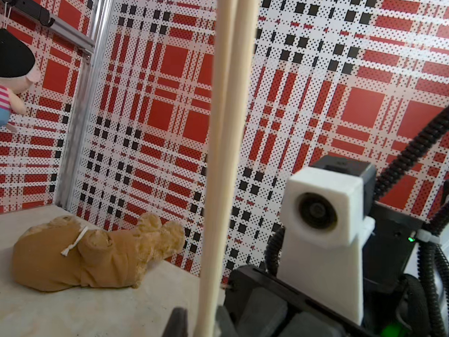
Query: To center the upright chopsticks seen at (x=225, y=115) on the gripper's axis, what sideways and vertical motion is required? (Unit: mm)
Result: 6 millimeters right / 75 millimeters up
